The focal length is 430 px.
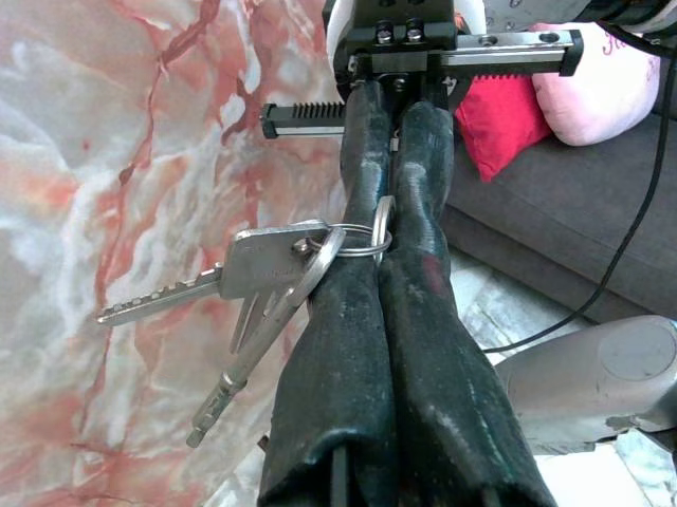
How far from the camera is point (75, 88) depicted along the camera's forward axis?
24.0 cm

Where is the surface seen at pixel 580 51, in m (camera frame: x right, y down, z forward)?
(0.079, -0.068, 0.140)

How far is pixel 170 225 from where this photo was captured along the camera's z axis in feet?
1.111

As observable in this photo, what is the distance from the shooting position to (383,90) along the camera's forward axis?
0.147 metres

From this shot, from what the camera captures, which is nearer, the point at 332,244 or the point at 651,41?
the point at 332,244

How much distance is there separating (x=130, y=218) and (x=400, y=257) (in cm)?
27.5

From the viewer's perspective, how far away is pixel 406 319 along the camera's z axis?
68mm

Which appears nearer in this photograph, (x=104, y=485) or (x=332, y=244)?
(x=332, y=244)

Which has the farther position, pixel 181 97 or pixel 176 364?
pixel 176 364

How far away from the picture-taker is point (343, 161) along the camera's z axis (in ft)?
0.408

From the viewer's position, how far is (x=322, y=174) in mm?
504

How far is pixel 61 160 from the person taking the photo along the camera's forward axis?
24.9 cm

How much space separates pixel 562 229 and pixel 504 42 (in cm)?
93.9

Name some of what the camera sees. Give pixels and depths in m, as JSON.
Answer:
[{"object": "dark grey fabric sofa", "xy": [592, 231], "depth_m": 0.934}, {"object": "red cushion", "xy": [509, 116], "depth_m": 0.896}]

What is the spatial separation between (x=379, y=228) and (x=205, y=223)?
1.011 feet

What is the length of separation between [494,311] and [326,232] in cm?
118.1

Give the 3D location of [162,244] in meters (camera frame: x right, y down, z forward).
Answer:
(-0.143, -0.008, 0.339)

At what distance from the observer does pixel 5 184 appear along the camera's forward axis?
229mm
